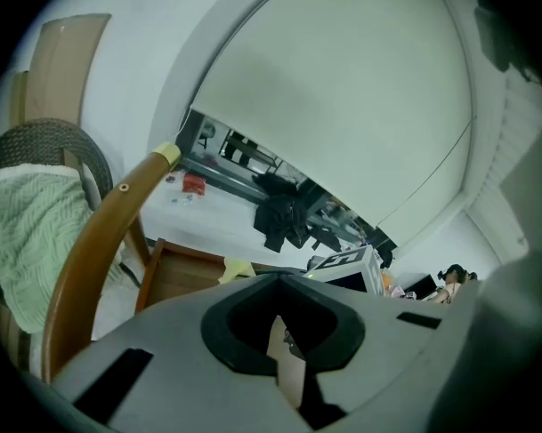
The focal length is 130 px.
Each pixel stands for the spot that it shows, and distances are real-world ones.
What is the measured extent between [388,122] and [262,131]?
0.691m

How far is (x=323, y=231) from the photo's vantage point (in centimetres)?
110.3

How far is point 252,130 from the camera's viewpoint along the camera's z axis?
502 millimetres

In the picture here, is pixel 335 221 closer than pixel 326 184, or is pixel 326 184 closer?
pixel 326 184

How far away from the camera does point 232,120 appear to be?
46.4 cm

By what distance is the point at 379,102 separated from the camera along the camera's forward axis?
414mm

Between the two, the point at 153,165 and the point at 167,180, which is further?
the point at 167,180

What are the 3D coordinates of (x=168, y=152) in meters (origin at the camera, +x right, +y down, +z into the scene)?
(-0.107, -0.065, 0.112)

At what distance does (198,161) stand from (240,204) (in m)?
0.391

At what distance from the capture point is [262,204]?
2.719ft

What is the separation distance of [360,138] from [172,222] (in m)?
0.991

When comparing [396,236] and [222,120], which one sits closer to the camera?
[222,120]

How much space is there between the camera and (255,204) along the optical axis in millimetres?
890

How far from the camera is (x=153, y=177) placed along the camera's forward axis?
0.094 metres

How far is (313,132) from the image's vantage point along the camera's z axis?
528 millimetres

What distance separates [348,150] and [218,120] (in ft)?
2.115

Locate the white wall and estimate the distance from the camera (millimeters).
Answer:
(343, 100), 423 millimeters

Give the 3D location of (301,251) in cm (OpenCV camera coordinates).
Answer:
(20.2, 23.4, 87.6)
